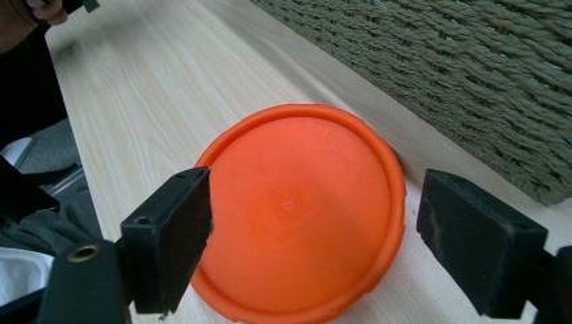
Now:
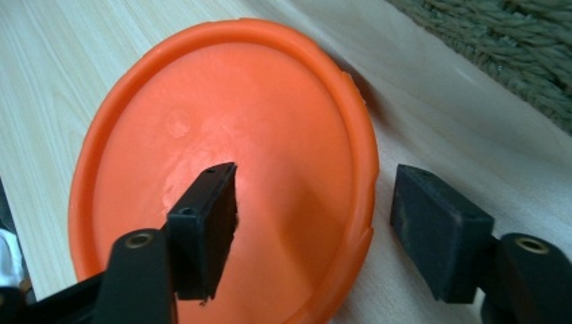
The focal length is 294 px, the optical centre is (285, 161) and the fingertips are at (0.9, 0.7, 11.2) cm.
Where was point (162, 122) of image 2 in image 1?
[246, 165]
